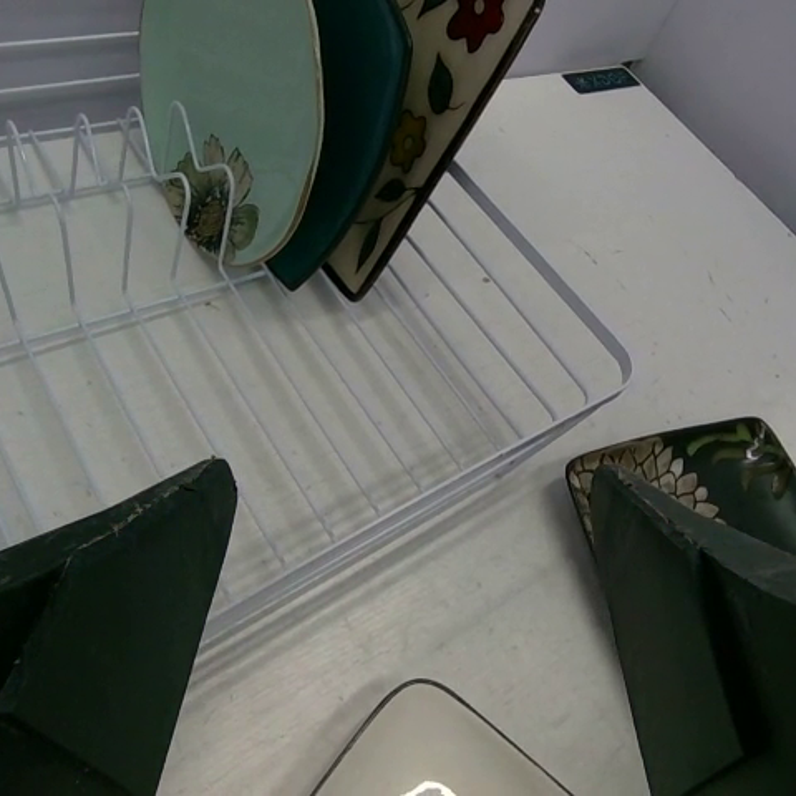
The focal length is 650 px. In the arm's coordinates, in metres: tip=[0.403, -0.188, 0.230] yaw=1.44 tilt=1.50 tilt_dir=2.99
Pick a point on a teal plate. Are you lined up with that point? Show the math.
Teal plate: at (365, 37)
Going straight down, the gripper lands at: (286, 677)
Gap right in the picture ≈ -0.022 m (measured parallel to the ground, though from here the point appears right of the landing spot)
Gap up in the picture ≈ 0.263 m
Picture right, in the arm's axes = (cos(yaw), sin(yaw)) = (cos(1.44), sin(1.44)) = (0.130, 0.991)
Picture up, in the arm's axes = (-sin(yaw), cos(yaw)) = (-0.991, 0.130)
Move = gap right × picture right + gap up × picture up = -0.022 × (0.130, 0.991) + 0.263 × (-0.991, 0.130) = (-0.263, 0.012) m
Goal = tip + move = (0.403, -0.188) + (-0.263, 0.012) = (0.140, -0.176) m
Length of the move = √((-0.263)² + 0.012²) = 0.263 m
Lined up (within 0.02 m)? 0.263 ≥ 0.02, so no
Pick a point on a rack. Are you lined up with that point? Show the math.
Rack: at (92, 357)
Going straight down, the gripper lands at: (286, 677)
Gap right in the picture ≈ -0.135 m
Gap up in the picture ≈ 0.162 m
Picture right, in the arm's axes = (cos(yaw), sin(yaw)) = (cos(1.44), sin(1.44)) = (0.130, 0.991)
Picture up, in the arm's axes = (-sin(yaw), cos(yaw)) = (-0.991, 0.130)
Move = gap right × picture right + gap up × picture up = -0.135 × (0.130, 0.991) + 0.162 × (-0.991, 0.130) = (-0.178, -0.113) m
Goal = tip + move = (0.403, -0.188) + (-0.178, -0.113) = (0.225, -0.301) m
Length of the move = √((-0.178)² + (-0.113)²) = 0.211 m
Lined up (within 0.02 m)? 0.211 ≥ 0.02, so no
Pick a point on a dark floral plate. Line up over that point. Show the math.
Dark floral plate: at (730, 471)
Going straight down, the gripper lands at: (286, 677)
Gap right in the picture ≈ 0.289 m
Gap up in the picture ≈ 0.155 m
Picture right, in the arm's axes = (cos(yaw), sin(yaw)) = (cos(1.44), sin(1.44)) = (0.130, 0.991)
Picture up, in the arm's axes = (-sin(yaw), cos(yaw)) = (-0.991, 0.130)
Move = gap right × picture right + gap up × picture up = 0.289 × (0.130, 0.991) + 0.155 × (-0.991, 0.130) = (-0.116, 0.307) m
Goal = tip + move = (0.403, -0.188) + (-0.116, 0.307) = (0.287, 0.119) m
Length of the move = √((-0.116)² + 0.307²) = 0.328 m
Already lined up (within 0.02 m)? 0.328 ≥ 0.02, so no
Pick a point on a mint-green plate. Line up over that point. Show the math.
Mint-green plate: at (236, 58)
Going straight down, the gripper lands at: (286, 677)
Gap right in the picture ≈ -0.085 m
Gap up in the picture ≈ 0.287 m
Picture right, in the arm's axes = (cos(yaw), sin(yaw)) = (cos(1.44), sin(1.44)) = (0.130, 0.991)
Picture up, in the arm's axes = (-sin(yaw), cos(yaw)) = (-0.991, 0.130)
Move = gap right × picture right + gap up × picture up = -0.085 × (0.130, 0.991) + 0.287 × (-0.991, 0.130) = (-0.295, -0.047) m
Goal = tip + move = (0.403, -0.188) + (-0.295, -0.047) = (0.108, -0.235) m
Length of the move = √((-0.295)² + (-0.047)²) = 0.299 m
Already lined up (within 0.02 m)? 0.299 ≥ 0.02, so no
